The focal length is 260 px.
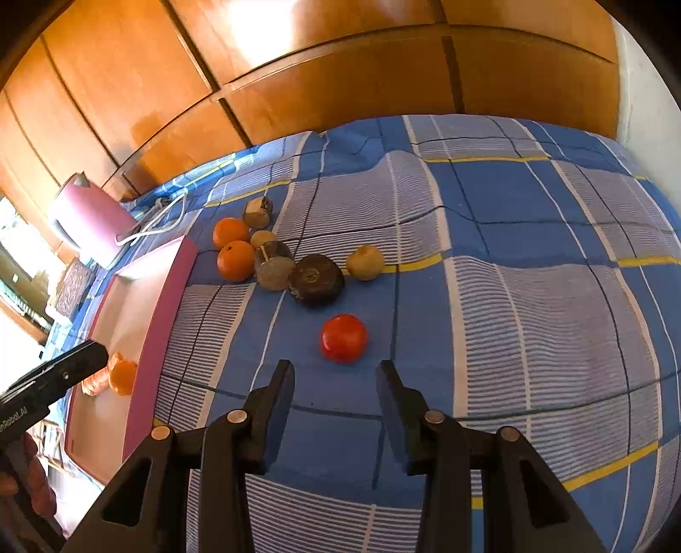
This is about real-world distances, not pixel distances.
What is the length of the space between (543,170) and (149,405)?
465mm

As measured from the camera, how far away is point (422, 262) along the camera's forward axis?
182 mm

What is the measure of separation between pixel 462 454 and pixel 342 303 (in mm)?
142

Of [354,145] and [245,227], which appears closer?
[245,227]

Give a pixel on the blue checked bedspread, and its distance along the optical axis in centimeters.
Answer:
[531, 297], 13.9 centimeters

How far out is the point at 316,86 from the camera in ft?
1.05

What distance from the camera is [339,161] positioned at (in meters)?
0.30

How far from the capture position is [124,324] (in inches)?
10.75

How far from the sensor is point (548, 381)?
101mm

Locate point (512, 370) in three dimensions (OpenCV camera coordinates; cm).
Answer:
(9.6, 4.0, 11.4)

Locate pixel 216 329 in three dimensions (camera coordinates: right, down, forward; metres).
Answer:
(-0.105, 0.029, 0.213)

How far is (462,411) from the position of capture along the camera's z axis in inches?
4.66

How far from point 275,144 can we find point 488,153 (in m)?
0.33

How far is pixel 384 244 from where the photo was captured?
0.685 ft

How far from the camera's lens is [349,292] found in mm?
193

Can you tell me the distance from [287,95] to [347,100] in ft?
0.33

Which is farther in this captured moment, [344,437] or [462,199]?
[462,199]

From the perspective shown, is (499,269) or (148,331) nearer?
(499,269)
